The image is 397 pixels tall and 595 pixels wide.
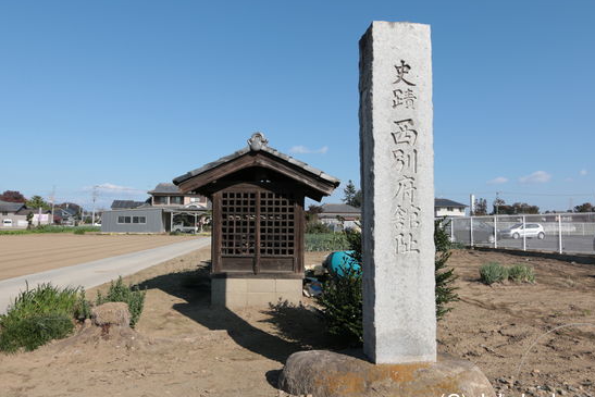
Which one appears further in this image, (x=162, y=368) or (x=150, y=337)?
(x=150, y=337)

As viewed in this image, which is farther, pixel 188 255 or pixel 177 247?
pixel 177 247

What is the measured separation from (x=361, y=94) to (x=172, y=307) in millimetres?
6353

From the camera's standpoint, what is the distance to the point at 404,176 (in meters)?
4.32

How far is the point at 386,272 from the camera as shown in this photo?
4.24 meters

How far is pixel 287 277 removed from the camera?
8.74 meters

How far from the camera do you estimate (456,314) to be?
8260 millimetres

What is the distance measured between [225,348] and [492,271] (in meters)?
8.71

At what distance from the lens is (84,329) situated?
19.9 feet

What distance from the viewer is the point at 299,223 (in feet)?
29.1

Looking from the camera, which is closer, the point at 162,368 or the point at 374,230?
the point at 374,230

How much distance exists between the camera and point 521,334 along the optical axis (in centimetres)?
673

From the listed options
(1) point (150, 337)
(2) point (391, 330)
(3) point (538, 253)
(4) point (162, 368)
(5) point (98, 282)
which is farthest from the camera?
(3) point (538, 253)

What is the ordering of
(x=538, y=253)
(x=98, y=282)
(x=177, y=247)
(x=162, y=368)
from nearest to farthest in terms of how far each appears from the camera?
(x=162, y=368) < (x=98, y=282) < (x=538, y=253) < (x=177, y=247)

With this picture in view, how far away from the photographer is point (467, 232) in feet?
85.2

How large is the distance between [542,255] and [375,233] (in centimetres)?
1770

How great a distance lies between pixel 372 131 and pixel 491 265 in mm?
9518

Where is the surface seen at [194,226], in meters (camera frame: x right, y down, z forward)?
(-14.18, 3.87, 55.51)

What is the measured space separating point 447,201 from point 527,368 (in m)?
76.3

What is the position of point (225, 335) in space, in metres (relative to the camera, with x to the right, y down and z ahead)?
(-1.19, 2.28, 6.75)

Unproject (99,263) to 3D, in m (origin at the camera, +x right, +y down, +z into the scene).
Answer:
(-8.41, 2.77, 17.18)

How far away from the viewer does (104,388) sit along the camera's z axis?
4.51m

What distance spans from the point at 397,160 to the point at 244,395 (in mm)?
2994
